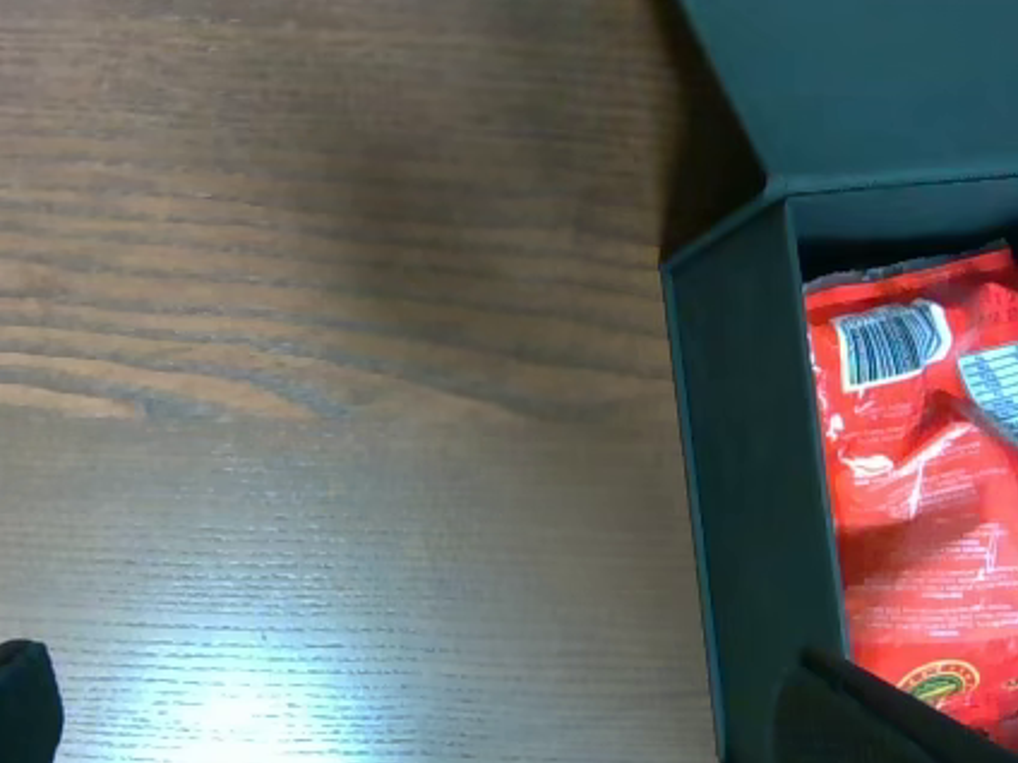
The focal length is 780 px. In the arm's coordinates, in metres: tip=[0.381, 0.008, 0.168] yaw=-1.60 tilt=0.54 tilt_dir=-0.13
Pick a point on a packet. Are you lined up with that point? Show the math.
Packet: pixel (944, 385)
Where the gripper would land: (376, 549)
Error right in the image ≈ 0.163 m
Error up in the image ≈ 0.054 m
Image right, in the arm's axes = (cos(yaw), sin(yaw)) = (cos(-1.60), sin(-1.60)) = (-0.029, -1.000)
Image up, in the arm's axes = (-sin(yaw), cos(yaw)) = (1.000, -0.029)
Move = error right * image right + error up * image up = 0.163 * (-0.029, -1.000) + 0.054 * (1.000, -0.029) = (0.049, -0.165) m
Target = tip + move = (0.381, 0.008) + (0.049, -0.165) = (0.430, -0.157) m
Length of the move = sqrt(0.049^2 + (-0.165)^2) = 0.172 m
Lined up (within 0.02 m)? 0.172 >= 0.02, so no
